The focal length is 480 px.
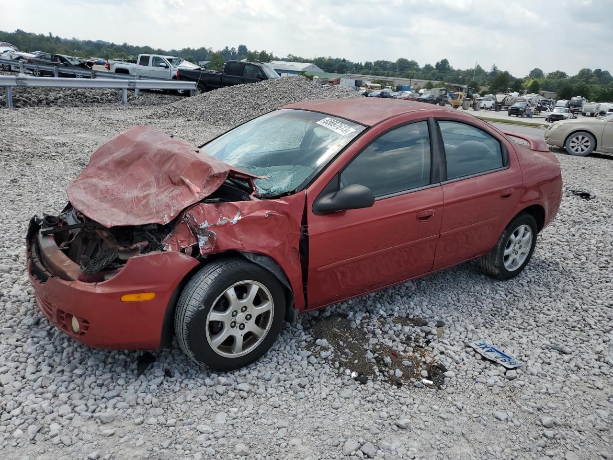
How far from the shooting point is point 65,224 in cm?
364

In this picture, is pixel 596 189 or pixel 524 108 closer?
pixel 596 189

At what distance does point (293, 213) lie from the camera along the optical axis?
318cm

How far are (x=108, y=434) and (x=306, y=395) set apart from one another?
117 cm

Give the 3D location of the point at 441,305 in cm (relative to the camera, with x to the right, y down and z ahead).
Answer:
(121, 68, 431)

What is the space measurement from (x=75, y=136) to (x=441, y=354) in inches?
391

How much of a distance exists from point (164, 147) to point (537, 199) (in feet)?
11.4

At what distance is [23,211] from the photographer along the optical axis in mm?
5871

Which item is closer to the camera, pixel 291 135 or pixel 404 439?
pixel 404 439

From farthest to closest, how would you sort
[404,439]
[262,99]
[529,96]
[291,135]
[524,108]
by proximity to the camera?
[529,96]
[524,108]
[262,99]
[291,135]
[404,439]

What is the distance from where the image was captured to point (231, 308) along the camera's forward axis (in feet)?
9.87

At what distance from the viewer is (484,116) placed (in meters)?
38.4

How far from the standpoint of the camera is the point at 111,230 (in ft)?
10.7

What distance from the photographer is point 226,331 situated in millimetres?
3053

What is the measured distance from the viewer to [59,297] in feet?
9.48

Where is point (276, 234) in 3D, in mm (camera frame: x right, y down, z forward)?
(-197, 29, 3111)

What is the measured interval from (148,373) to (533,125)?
32195mm

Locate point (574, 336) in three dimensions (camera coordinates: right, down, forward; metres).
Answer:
(2.21, 0.88, 3.96)

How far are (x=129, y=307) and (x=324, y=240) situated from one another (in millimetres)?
1312

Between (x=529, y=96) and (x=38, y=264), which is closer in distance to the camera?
(x=38, y=264)

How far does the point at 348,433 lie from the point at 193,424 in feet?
2.90

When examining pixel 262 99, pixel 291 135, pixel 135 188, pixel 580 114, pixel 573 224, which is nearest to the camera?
pixel 135 188

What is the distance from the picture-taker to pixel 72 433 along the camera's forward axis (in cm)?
261
